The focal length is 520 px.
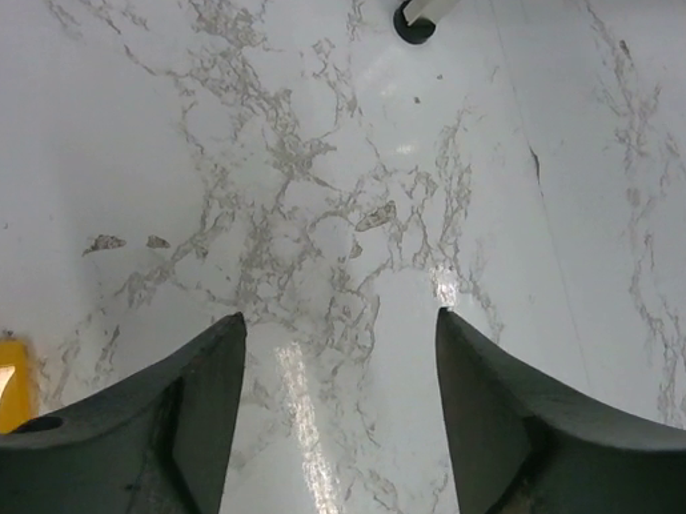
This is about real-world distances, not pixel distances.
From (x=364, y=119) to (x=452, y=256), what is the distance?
85 mm

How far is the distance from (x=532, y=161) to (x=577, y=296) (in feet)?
0.279

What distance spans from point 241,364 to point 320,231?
117mm

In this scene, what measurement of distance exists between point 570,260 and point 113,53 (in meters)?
0.267

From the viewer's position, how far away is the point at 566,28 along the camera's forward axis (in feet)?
1.115

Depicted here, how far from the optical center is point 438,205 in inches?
11.00

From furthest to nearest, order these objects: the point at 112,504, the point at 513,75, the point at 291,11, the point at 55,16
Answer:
the point at 513,75
the point at 291,11
the point at 55,16
the point at 112,504

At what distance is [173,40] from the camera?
23.4 cm

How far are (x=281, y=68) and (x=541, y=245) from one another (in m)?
0.177

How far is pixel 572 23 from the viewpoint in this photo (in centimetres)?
34.2

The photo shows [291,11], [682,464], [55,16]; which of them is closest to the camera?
[682,464]

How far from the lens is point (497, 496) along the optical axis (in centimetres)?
8.9

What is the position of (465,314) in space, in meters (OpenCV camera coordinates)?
(0.065, 0.031, 0.277)

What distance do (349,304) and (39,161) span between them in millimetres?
145

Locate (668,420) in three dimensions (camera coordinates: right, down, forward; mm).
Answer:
(208, 105, 329)

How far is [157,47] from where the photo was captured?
230 mm

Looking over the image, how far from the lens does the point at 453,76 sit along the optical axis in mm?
296

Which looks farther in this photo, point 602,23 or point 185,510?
point 602,23

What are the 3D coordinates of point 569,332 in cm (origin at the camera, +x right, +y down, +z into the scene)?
(13.3, 4.4, 30.5)

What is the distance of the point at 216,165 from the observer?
234mm

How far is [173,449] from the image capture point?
86 mm

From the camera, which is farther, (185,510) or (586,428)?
(185,510)

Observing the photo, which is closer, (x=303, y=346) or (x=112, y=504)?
(x=112, y=504)
